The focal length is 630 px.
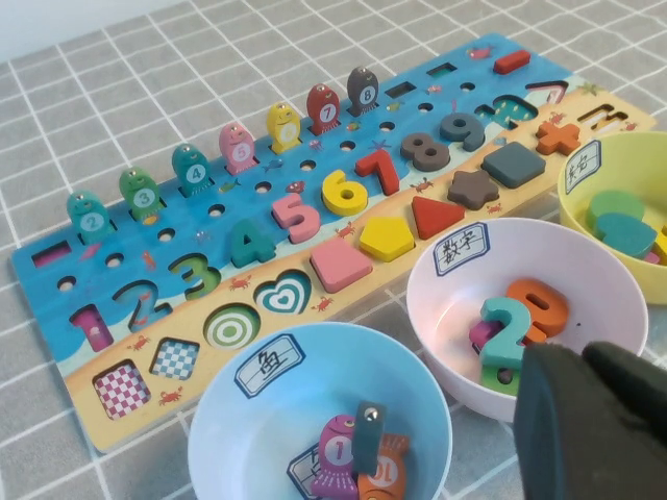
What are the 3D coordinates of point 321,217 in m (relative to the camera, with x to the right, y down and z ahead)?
(-0.010, -0.028, 0.452)

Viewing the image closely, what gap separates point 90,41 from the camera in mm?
675

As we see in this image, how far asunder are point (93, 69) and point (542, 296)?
49.2 cm

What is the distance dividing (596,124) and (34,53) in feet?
1.816

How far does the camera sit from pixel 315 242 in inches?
17.03

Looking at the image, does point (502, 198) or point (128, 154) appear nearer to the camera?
point (502, 198)

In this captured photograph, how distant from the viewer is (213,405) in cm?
31.4

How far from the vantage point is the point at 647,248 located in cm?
38.4

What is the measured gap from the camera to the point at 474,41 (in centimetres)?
59.6

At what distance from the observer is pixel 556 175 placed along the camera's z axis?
1.511 ft

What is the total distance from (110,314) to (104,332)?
0.014 metres

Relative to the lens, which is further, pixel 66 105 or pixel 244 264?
pixel 66 105

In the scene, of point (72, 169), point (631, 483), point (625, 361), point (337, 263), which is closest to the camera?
point (631, 483)

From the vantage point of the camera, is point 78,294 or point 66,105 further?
point 66,105

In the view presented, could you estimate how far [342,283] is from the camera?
15.76 inches

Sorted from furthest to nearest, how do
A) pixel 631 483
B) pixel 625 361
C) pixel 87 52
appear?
pixel 87 52 → pixel 625 361 → pixel 631 483

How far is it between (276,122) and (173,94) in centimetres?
15.3

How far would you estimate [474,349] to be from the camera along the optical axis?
1.179 ft

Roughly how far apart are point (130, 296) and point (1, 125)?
278 mm

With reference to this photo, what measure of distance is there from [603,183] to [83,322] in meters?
0.354

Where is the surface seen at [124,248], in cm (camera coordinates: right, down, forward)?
(-14.8, -0.6, 44.6)

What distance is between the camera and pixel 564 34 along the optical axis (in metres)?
0.598

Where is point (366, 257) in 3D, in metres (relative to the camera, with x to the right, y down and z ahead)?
(0.020, 0.001, 0.411)
